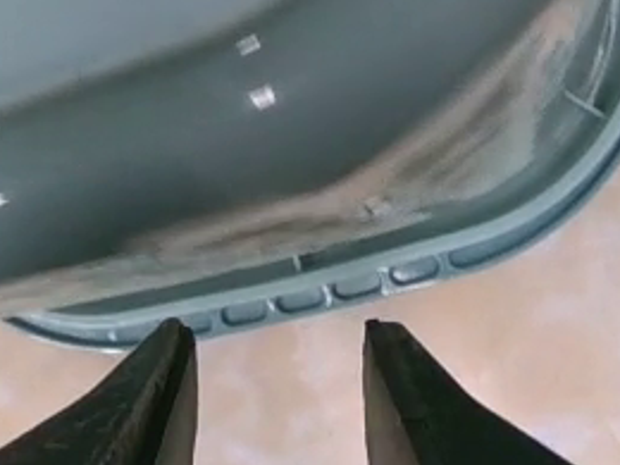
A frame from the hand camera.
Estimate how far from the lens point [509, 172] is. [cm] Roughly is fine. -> About 21 cm.
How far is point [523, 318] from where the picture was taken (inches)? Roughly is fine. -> About 9 in.
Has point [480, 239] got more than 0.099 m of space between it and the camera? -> yes
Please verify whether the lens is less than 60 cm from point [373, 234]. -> yes
